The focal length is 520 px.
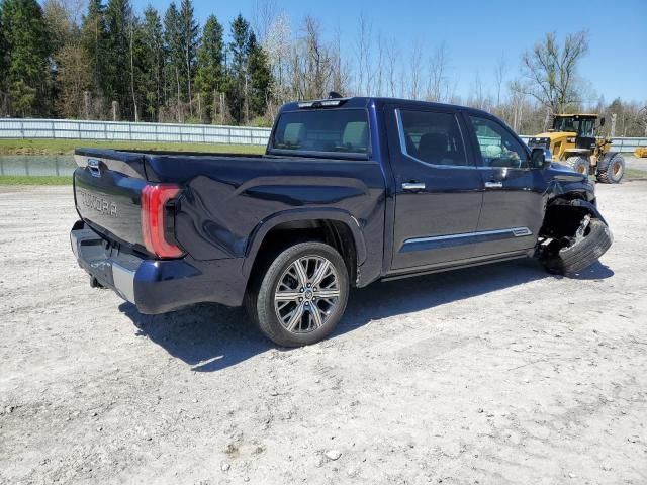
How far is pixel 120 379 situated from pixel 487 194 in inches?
140

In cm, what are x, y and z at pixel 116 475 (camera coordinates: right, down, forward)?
(-97, 110, 246)

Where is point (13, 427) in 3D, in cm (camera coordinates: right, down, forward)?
(-167, 100, 281)

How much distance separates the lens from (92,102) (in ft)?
198

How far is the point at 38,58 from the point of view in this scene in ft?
194

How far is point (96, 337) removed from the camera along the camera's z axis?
158 inches

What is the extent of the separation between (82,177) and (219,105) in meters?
61.2

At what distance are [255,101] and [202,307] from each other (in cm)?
6160

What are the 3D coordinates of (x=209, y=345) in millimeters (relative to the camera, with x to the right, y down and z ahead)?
(-863, 779, 3965)

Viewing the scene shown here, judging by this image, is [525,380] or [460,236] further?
[460,236]

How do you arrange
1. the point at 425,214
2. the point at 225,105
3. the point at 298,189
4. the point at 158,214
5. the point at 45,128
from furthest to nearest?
the point at 225,105 → the point at 45,128 → the point at 425,214 → the point at 298,189 → the point at 158,214

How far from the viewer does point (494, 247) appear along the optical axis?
17.1 ft

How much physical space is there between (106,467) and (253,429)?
75 cm

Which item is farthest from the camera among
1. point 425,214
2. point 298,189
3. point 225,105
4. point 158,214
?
point 225,105

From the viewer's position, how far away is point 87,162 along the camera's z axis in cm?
395

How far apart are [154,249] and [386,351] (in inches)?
72.8

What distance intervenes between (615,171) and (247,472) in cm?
2034

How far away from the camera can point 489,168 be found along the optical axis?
504 cm

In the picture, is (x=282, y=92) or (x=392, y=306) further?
(x=282, y=92)

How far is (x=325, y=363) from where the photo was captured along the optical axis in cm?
370

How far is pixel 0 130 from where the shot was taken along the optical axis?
3145 centimetres

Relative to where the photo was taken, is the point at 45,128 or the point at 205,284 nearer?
the point at 205,284

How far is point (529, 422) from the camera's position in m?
2.96
